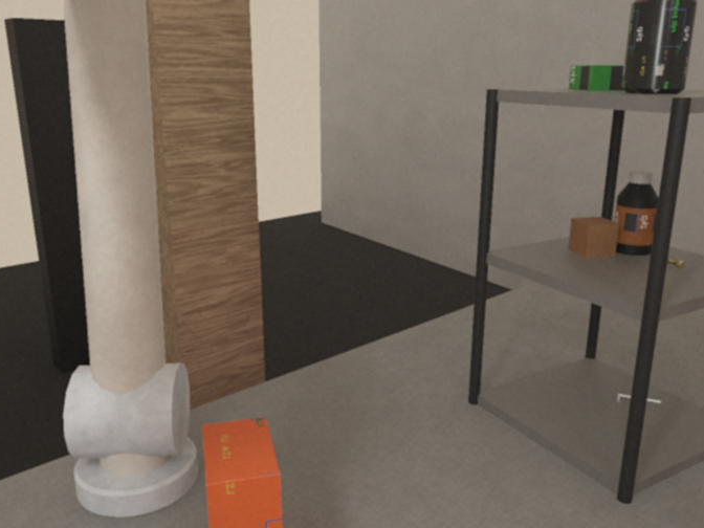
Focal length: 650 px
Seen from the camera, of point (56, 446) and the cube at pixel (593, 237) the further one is point (56, 446).
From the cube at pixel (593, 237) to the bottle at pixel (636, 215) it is 6.7cm.
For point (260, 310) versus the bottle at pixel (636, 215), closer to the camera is the bottle at pixel (636, 215).
